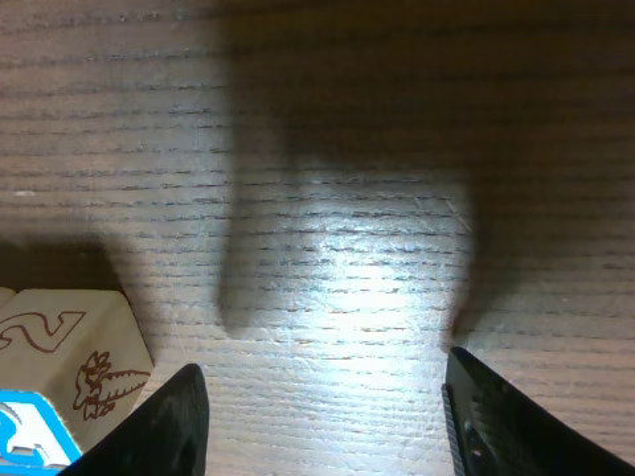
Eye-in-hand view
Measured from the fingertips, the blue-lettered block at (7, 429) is 2.5 inches away.
